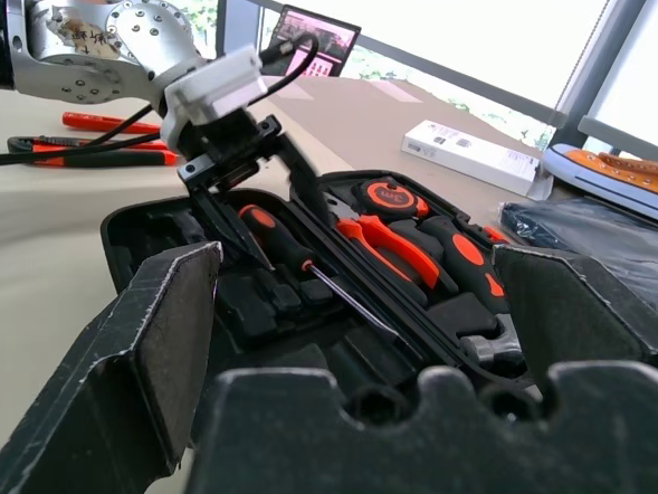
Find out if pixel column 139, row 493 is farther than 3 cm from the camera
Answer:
yes
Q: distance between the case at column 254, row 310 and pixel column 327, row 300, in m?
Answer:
0.047 m
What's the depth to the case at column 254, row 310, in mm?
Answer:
256 mm
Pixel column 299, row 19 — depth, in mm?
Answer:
993 mm
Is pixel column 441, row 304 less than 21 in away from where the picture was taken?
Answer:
yes
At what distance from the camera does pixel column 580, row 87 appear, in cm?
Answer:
78.6 cm
